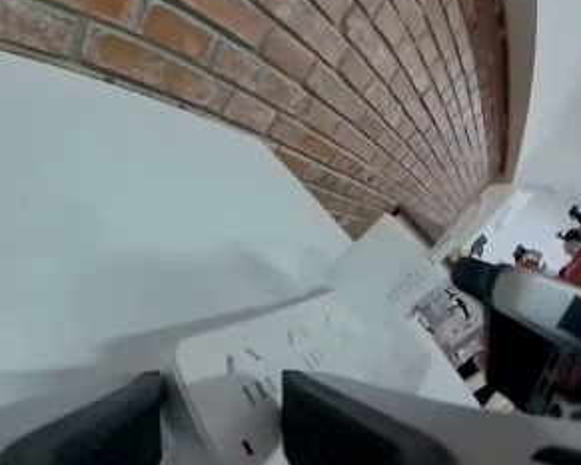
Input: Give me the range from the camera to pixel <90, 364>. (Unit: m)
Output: about 0.105 m
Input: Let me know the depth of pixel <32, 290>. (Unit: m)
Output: about 0.105 m
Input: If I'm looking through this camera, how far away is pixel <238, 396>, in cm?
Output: about 9.7 cm
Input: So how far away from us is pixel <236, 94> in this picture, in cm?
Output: about 46.8 cm
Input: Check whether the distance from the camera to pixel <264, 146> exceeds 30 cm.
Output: yes
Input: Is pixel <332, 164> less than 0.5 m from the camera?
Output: no
